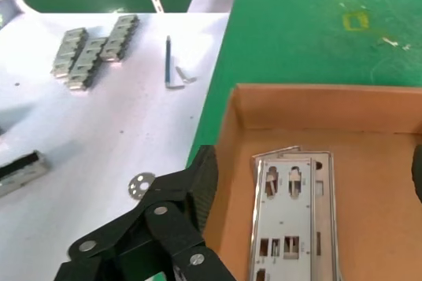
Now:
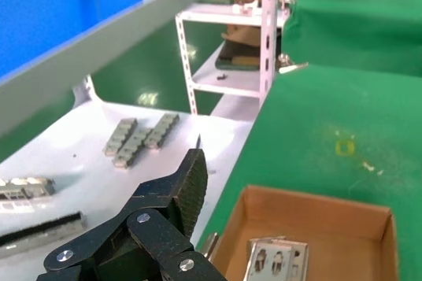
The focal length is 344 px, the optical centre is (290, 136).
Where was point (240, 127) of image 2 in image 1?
[216, 21]
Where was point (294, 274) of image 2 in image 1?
[320, 192]
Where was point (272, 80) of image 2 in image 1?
out of view
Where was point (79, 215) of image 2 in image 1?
[37, 155]
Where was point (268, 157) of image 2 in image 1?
[259, 47]
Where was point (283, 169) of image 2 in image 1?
[281, 59]
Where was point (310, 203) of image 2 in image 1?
[327, 97]
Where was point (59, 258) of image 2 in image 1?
on the gripper
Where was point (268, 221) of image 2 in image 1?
[272, 129]
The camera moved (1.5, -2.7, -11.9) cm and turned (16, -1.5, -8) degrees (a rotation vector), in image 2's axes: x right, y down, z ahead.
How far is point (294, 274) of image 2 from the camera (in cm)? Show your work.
Match in image 1: (320, 192)
Lens distortion: small
Corrected for the turn = (320, 192) rotated by (-16, 1.5, 8) degrees = (316, 303)
Parallax in y = 303 - 274 = 29 px
Pixels from centre = 303 - 136 = 167 px
Depth = (focal length · move down - pixels from centre · move ahead) / parallax = (344 · (-2.7) - 167 · (-11.9)) / 29 = (-928.8 - (-1987.3)) / 29 = 1058.5 / 29 = 36.5 cm
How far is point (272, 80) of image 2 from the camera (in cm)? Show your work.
Match in image 1: out of view, so can't triangulate
Estimated depth ≈ 74.0 cm
